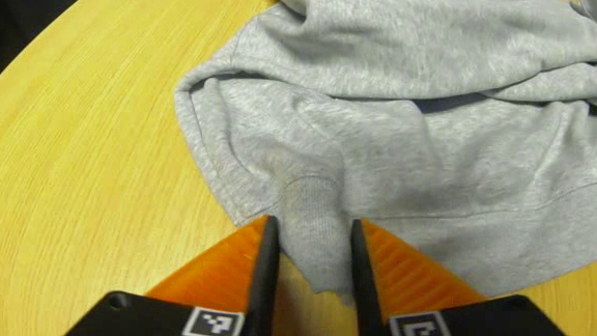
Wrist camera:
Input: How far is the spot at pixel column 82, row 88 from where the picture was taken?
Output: approx. 0.210 metres
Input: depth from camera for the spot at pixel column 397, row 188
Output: approx. 0.160 metres
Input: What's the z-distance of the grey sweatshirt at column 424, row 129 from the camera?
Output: approx. 0.172 metres
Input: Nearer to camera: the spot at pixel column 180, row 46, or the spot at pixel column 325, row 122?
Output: the spot at pixel column 325, row 122
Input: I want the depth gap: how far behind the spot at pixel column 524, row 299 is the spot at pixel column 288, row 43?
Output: approx. 0.121 metres
